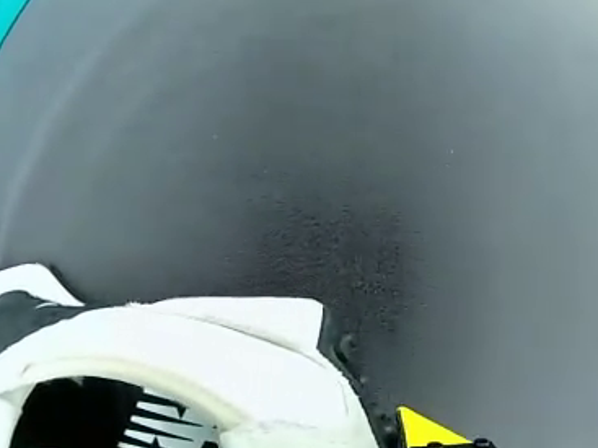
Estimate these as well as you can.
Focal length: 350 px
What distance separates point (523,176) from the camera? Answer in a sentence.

The depth of point (523,176) is 16.1 cm.

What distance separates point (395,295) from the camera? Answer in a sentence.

The depth of point (395,295) is 15.0 cm.

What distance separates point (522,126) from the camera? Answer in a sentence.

The depth of point (522,126) is 16.7 cm.

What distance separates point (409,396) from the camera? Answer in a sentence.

The depth of point (409,396) is 14.1 cm.

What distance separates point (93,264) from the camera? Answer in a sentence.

The depth of point (93,264) is 15.6 cm.

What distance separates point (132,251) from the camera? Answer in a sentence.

The depth of point (132,251) is 15.6 cm.

